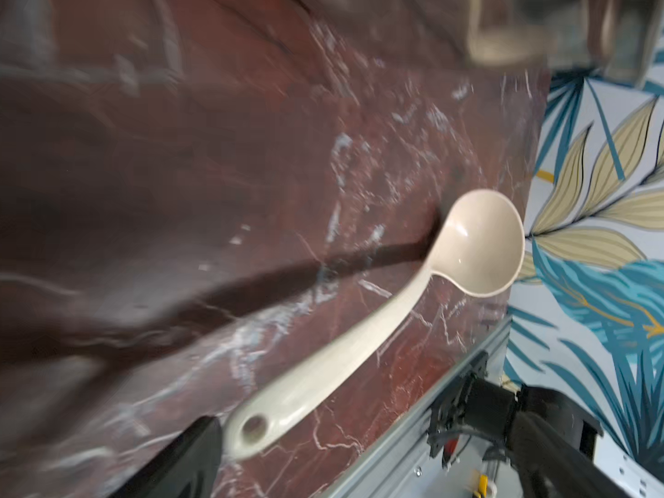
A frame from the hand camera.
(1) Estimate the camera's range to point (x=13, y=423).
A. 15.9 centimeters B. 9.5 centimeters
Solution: B.
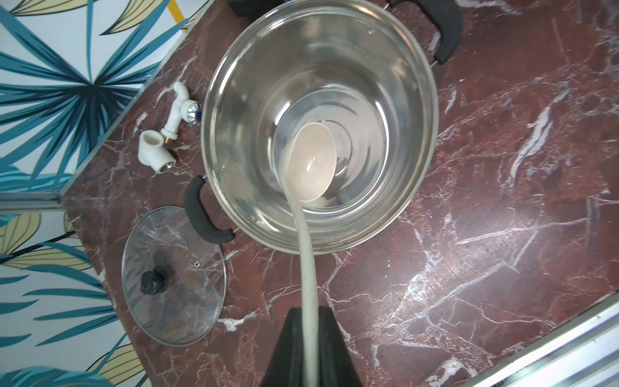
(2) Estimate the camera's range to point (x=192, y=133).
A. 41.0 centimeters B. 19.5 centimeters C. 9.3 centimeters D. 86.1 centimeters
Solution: A.
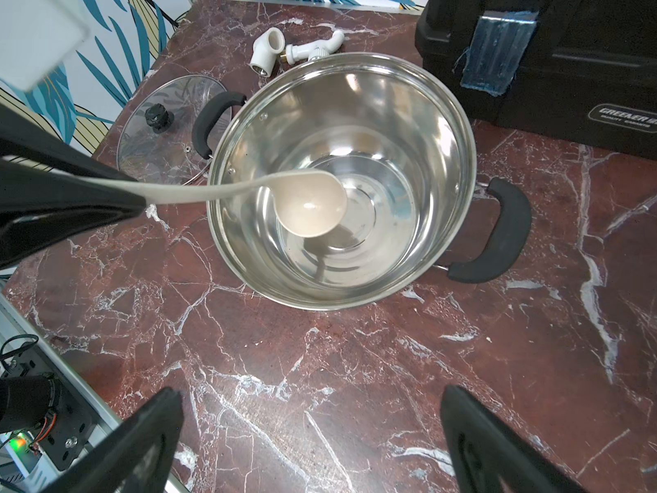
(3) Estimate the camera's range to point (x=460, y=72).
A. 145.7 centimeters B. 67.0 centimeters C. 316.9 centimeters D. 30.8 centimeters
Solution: D.
